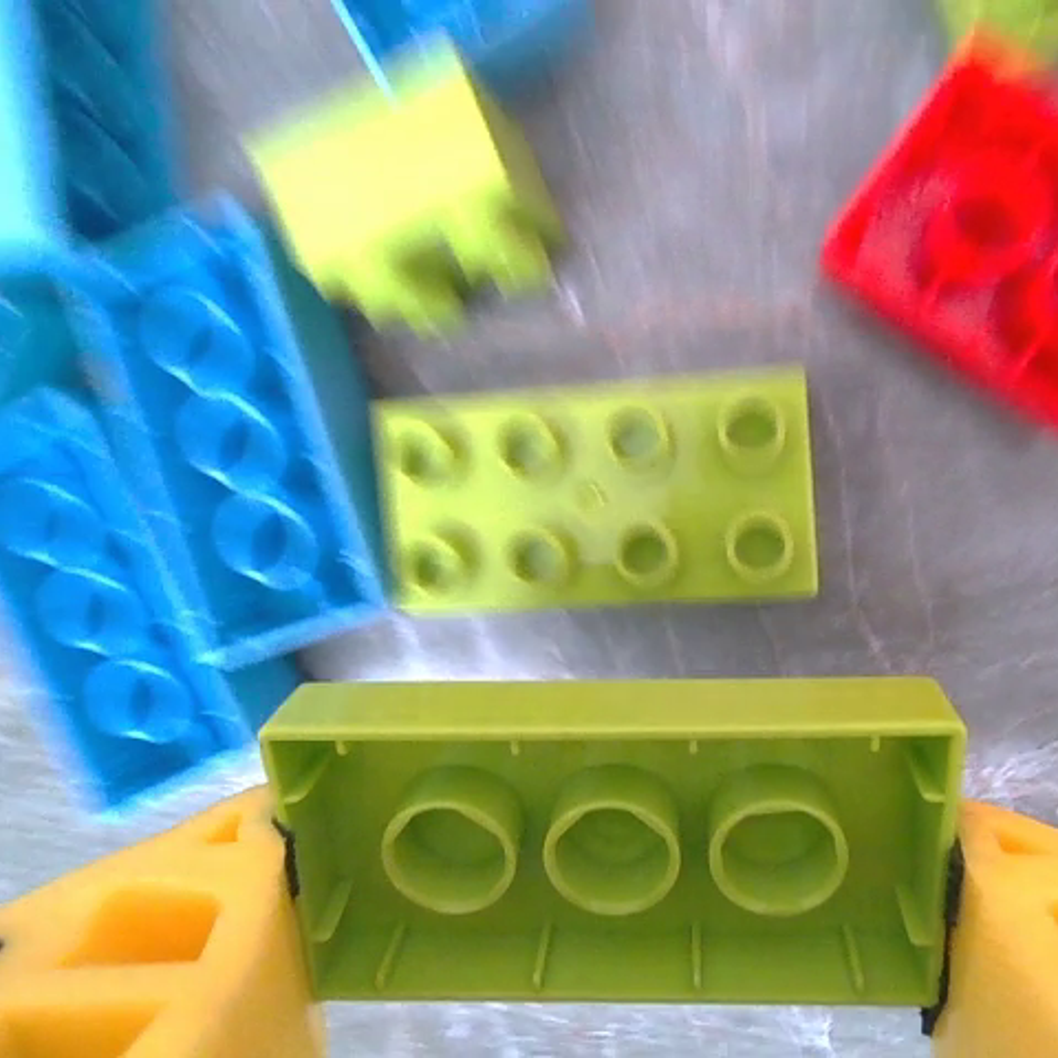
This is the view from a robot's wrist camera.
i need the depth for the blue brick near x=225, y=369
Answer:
13cm
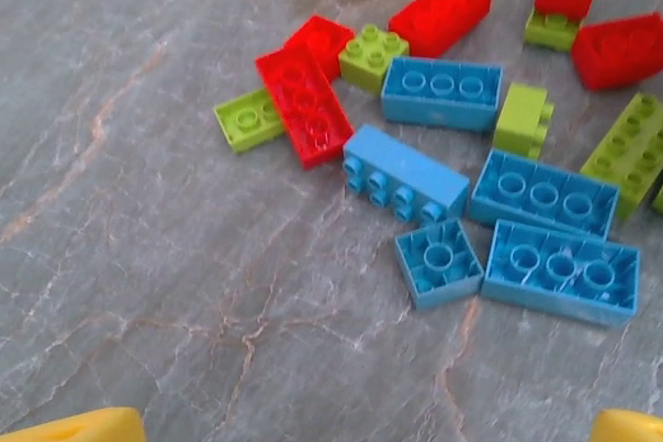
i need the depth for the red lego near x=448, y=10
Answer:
31cm
